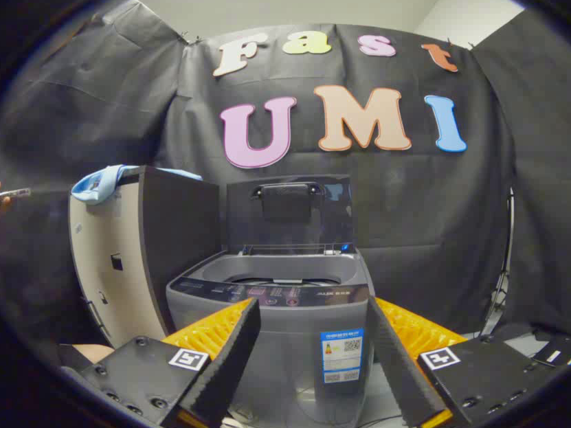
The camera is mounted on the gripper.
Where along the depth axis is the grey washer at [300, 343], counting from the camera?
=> 27.8 centimetres
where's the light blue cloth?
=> It's lying on top of the cabinet on the left.
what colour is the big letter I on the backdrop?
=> The letter I is blue.
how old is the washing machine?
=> Can't tell from the photo.
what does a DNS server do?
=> It translates domain names into IP addresses.
